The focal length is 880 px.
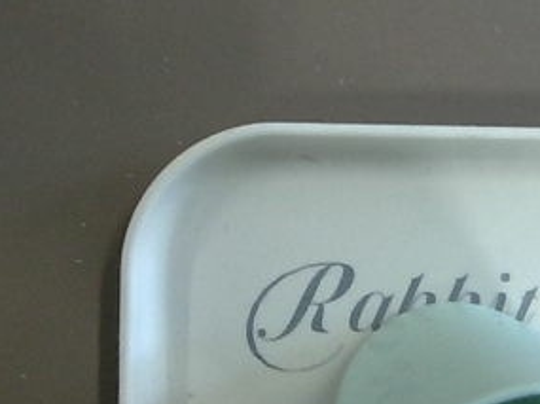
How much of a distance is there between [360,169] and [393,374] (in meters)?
0.050

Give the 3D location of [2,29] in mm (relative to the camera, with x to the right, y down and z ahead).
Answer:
(-63, -41, 211)

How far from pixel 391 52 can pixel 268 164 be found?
41 millimetres

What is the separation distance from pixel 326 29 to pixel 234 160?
0.130 feet

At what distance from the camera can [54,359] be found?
22.5 cm

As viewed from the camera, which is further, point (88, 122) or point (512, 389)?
point (88, 122)

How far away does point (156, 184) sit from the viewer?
8.09 inches

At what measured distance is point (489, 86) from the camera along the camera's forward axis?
21.8 cm

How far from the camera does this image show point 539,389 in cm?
17.8

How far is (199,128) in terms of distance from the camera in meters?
0.217

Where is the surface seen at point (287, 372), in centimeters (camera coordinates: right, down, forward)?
(0.4, 4.2, 22.6)

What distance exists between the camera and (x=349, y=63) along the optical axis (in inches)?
8.50

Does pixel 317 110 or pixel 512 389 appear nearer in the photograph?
pixel 512 389

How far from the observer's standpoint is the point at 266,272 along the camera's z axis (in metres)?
0.222

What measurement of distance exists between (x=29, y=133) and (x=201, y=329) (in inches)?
2.49

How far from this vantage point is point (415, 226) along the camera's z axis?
221mm

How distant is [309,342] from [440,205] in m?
0.047

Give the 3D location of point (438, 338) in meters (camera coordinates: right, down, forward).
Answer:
(0.039, 0.031, 0.206)

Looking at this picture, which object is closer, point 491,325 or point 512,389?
point 512,389

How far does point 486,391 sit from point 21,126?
0.402ft

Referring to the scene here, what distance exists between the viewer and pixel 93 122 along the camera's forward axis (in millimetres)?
216
